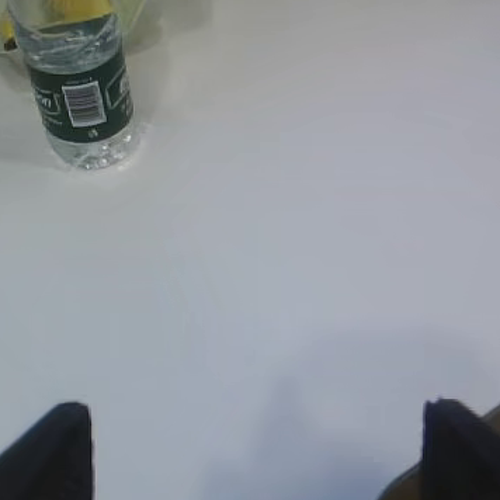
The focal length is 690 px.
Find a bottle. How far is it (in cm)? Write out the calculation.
Location: (65, 20)
Edges: (28, 68), (121, 44)
Size in the image = sqrt((121 - 28)^2 + (68 - 44)^2) = 96 px
True size: about 5.4 cm
Depth = focal length * true size / size in the image = 690 * 5.4 / 96 = 38.8 cm
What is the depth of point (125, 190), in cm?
45.2
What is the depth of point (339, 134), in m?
0.48
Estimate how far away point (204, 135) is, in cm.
48.2
